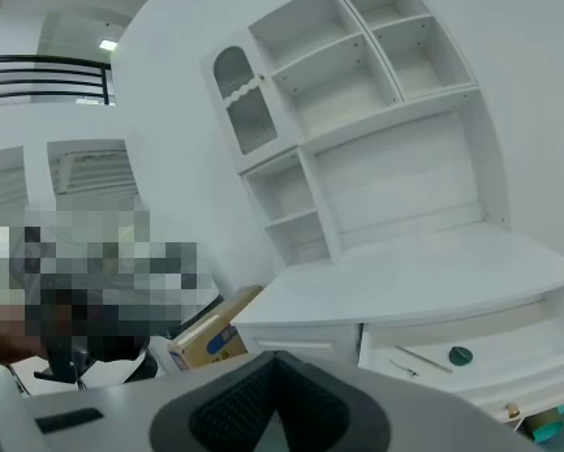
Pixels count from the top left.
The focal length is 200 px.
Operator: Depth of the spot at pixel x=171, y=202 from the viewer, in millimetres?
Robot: 1518 mm
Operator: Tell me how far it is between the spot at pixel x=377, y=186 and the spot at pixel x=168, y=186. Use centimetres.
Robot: 151.1 cm
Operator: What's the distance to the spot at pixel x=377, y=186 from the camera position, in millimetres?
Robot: 879 mm
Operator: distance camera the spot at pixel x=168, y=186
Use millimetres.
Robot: 1496 mm
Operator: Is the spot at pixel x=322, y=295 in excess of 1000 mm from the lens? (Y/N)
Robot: N
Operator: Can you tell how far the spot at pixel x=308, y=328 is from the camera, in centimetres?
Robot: 47.6 cm
